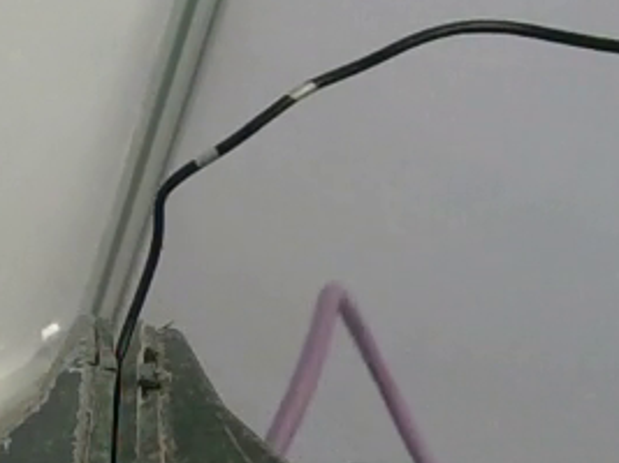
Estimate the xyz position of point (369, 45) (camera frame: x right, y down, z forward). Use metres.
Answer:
(0.041, -0.137, 0.750)

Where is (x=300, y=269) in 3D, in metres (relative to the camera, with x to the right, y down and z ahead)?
(-0.010, 0.032, 0.839)

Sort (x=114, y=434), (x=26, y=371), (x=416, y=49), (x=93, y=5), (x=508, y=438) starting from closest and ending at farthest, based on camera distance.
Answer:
(x=114, y=434)
(x=93, y=5)
(x=416, y=49)
(x=508, y=438)
(x=26, y=371)

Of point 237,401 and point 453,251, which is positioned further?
point 237,401

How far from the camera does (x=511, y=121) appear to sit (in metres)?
0.725

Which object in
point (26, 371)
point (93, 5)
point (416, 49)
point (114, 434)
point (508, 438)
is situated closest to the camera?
point (114, 434)

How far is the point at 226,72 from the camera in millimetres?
808

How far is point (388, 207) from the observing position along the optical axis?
2.579ft

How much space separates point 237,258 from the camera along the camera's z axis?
86.4cm

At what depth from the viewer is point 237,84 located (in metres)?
0.807

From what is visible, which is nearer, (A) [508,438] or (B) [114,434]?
(B) [114,434]

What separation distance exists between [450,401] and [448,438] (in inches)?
1.30

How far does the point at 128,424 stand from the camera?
0.327ft

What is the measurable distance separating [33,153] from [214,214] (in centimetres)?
19.6

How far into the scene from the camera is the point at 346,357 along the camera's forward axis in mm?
848

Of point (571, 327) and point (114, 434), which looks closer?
point (114, 434)

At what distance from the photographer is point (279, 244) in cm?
84.0

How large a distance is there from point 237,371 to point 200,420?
0.811 meters

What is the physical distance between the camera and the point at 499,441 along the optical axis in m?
0.812

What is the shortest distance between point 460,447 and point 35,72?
1.465ft

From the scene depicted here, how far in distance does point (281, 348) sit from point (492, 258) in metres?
0.208

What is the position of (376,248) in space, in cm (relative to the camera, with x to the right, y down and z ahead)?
(4.9, 1.4, 80.3)

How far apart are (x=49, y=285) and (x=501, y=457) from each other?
1.289 feet
